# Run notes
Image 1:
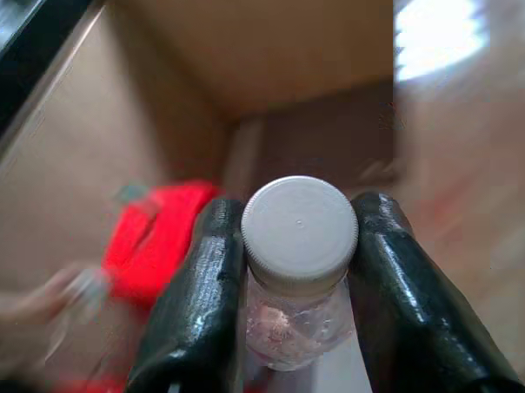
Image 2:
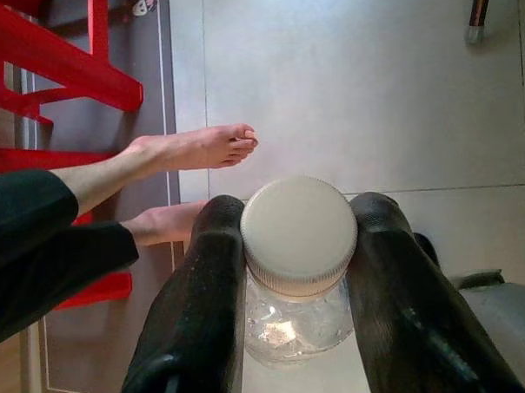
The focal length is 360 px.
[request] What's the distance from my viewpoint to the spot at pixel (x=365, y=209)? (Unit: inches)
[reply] approximately 3.5 inches
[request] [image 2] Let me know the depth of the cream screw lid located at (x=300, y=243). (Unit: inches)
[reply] approximately 3.2 inches
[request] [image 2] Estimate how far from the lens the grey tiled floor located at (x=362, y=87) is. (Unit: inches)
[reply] approximately 25.6 inches
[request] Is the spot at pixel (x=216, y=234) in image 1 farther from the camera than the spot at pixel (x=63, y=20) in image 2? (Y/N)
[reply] N
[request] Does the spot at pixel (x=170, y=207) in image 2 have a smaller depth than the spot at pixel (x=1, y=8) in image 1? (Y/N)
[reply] Y
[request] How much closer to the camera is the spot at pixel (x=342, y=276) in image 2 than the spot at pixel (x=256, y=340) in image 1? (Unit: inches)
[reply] 1.3 inches
